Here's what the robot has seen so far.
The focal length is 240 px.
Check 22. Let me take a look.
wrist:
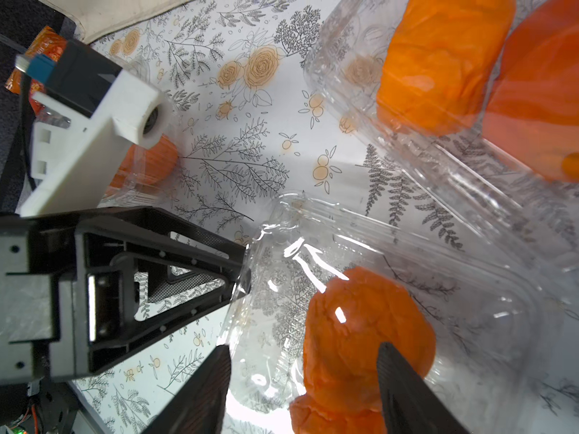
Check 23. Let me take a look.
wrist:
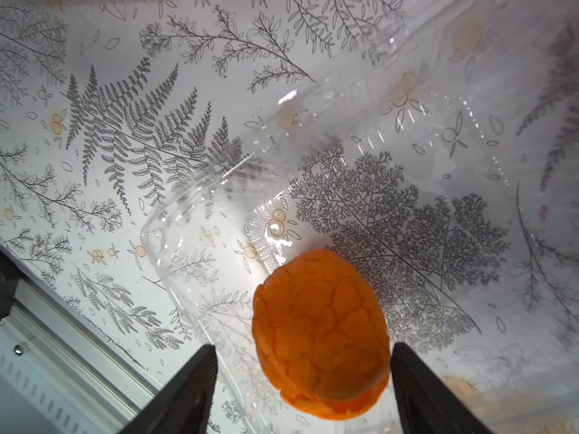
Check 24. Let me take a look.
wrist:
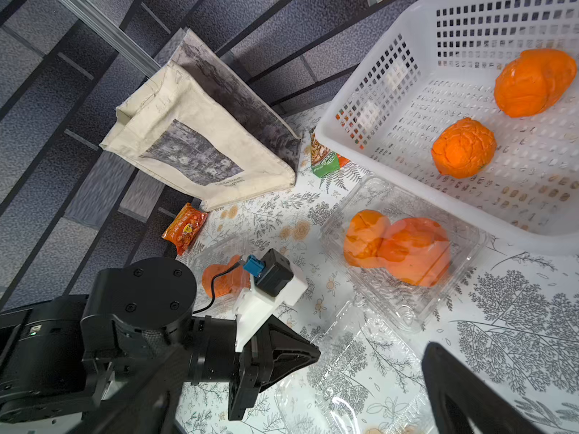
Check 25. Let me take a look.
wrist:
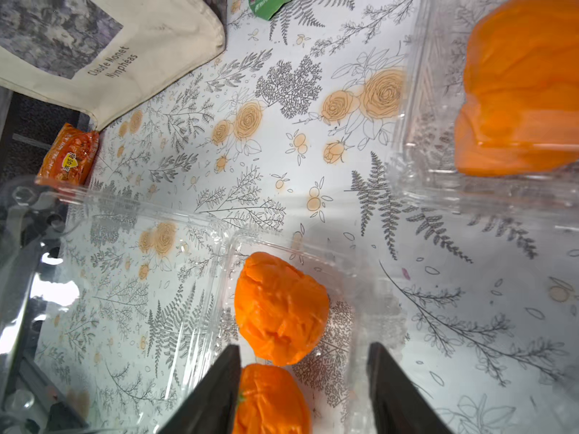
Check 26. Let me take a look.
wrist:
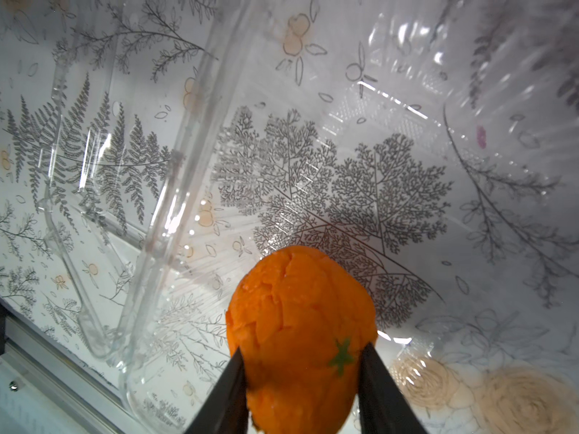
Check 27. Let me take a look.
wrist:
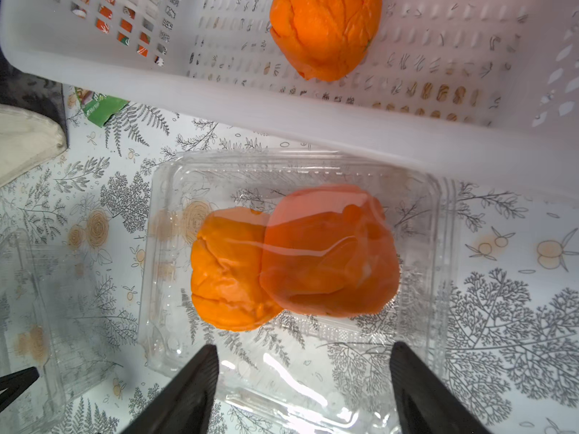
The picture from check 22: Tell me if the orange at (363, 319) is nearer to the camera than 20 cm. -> yes
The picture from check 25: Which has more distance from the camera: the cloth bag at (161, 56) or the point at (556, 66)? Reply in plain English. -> The cloth bag at (161, 56), by depth.
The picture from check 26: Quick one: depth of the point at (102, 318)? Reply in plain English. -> Close to 18.9 cm.
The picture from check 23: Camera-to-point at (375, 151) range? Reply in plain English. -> Depth: 13.1 cm.
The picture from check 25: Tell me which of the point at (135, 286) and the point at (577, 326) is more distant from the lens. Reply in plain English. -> The point at (135, 286) is farther.
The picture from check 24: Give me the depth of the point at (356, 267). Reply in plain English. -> About 36.7 cm.
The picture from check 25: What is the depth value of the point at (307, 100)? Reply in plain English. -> It's roughly 23.1 cm from the lens.
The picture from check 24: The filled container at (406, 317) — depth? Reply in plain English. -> Around 29.6 cm.
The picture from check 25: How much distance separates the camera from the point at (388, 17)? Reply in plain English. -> Depth: 20.1 cm.
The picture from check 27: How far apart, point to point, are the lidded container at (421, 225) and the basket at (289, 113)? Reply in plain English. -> Estimated: 12.0 cm.
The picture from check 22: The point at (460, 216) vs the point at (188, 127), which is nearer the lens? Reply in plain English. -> The point at (460, 216) is nearer.
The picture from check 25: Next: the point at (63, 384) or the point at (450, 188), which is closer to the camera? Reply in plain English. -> The point at (450, 188), I think.
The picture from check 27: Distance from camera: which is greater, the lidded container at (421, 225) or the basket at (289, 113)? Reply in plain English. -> I think the lidded container.
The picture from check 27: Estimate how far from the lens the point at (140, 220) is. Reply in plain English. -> Looks like 26.1 cm.
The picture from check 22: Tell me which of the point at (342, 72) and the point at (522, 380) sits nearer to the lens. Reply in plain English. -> The point at (522, 380) is the nearer one.
